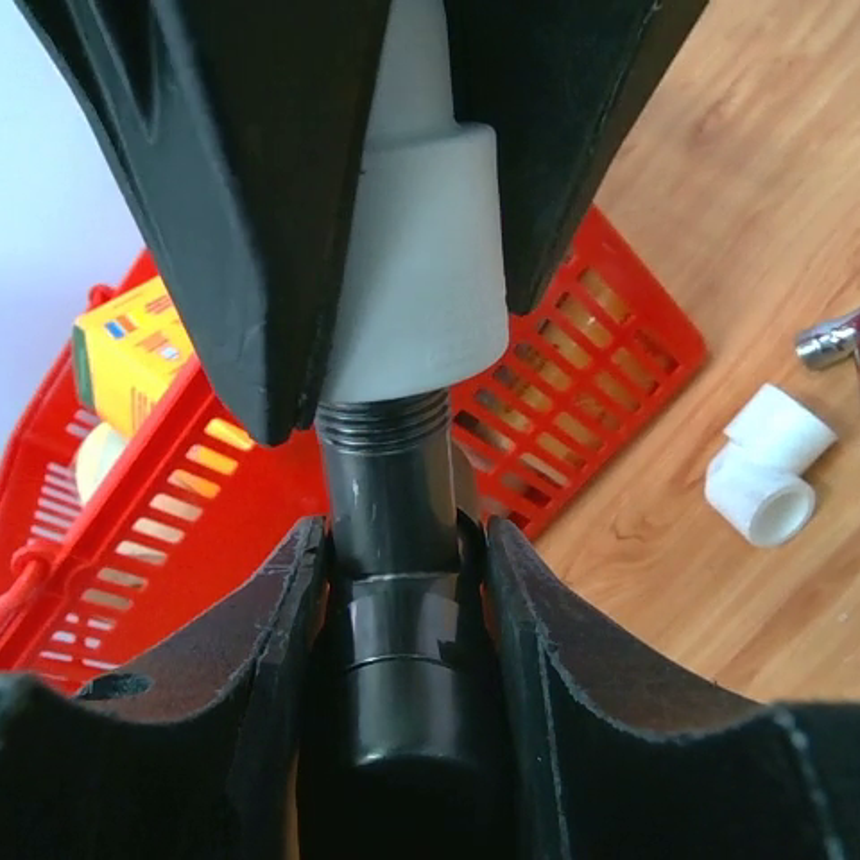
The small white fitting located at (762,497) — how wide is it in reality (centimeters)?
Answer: 4.8 centimetres
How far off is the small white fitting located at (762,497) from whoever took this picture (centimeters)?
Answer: 31.7 centimetres
